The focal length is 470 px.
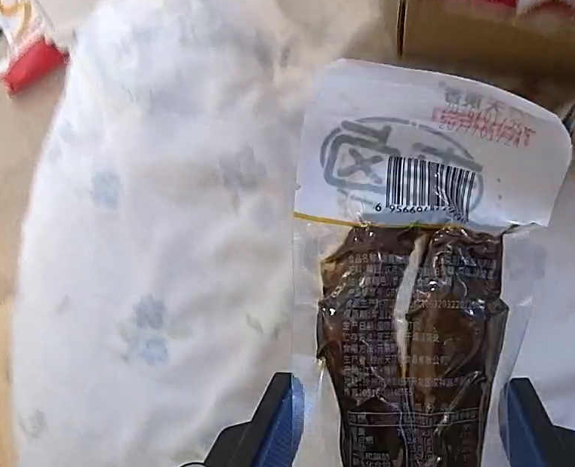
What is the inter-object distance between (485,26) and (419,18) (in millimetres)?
27

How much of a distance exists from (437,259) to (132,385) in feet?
0.479

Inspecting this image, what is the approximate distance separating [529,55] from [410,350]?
0.160 meters

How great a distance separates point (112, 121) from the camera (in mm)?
253

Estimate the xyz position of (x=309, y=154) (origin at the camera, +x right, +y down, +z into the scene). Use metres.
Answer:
(0.005, -0.021, 0.122)

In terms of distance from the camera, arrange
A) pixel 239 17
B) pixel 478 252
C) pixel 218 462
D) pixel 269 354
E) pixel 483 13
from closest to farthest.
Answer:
pixel 218 462 < pixel 478 252 < pixel 483 13 < pixel 269 354 < pixel 239 17

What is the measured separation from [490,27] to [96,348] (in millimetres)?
220

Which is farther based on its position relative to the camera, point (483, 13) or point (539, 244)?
point (539, 244)

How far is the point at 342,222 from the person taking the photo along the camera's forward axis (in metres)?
0.116

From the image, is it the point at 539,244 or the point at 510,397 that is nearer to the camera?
the point at 510,397

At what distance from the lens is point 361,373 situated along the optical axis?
103mm

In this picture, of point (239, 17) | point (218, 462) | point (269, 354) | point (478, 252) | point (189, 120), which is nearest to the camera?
point (218, 462)

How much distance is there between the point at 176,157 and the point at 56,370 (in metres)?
0.120

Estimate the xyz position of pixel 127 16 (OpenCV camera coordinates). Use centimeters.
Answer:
(-12.4, -15.6, 30.1)

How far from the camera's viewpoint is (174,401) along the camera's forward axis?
183 millimetres

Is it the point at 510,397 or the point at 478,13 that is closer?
the point at 510,397

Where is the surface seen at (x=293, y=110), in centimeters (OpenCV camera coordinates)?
(0.2, -6.2, 23.1)

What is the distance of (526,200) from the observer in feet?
0.371

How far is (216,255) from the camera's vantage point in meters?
0.206

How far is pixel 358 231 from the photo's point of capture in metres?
0.114

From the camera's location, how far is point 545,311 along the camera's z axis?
174mm

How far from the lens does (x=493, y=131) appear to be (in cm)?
11.1

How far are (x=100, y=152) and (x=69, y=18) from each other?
0.809 metres
